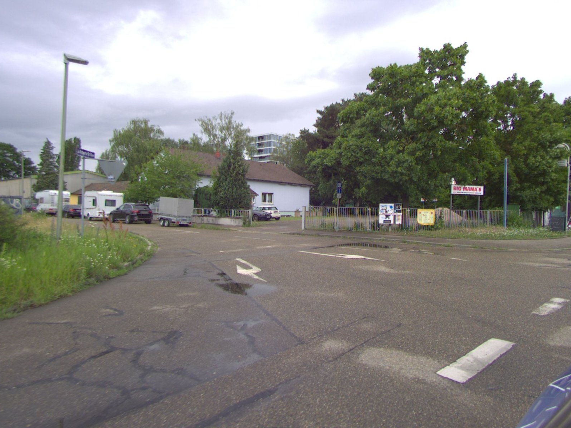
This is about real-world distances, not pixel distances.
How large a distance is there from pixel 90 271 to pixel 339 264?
595 cm

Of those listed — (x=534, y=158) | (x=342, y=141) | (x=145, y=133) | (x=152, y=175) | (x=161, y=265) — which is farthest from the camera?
(x=145, y=133)

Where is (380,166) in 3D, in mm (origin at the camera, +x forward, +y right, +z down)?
(17523, 4666, -2259)

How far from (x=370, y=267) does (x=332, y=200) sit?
1412 centimetres

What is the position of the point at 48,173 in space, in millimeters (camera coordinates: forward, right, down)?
(56363, -38487, -6394)

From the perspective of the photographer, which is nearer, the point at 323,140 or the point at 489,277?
the point at 489,277

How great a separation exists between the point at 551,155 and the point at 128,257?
22.7 m

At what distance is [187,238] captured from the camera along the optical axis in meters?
16.8

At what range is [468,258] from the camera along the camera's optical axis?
10825 mm

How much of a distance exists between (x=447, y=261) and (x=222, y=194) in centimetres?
1838

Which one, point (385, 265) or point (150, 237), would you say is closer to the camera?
point (385, 265)

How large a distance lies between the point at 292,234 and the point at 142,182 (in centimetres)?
2012

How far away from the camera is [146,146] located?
68219mm

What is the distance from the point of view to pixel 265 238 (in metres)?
16.8

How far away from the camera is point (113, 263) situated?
27.5 feet

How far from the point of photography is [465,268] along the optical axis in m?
9.09

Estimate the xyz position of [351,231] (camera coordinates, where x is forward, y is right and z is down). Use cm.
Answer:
(1974, 365, 93)

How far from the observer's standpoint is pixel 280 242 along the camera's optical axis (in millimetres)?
14980

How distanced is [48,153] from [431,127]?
59.7 meters

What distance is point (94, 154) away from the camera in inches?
421

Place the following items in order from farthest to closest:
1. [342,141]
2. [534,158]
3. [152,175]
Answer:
[152,175], [534,158], [342,141]

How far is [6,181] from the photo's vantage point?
74.8 metres

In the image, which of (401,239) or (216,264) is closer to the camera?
(216,264)
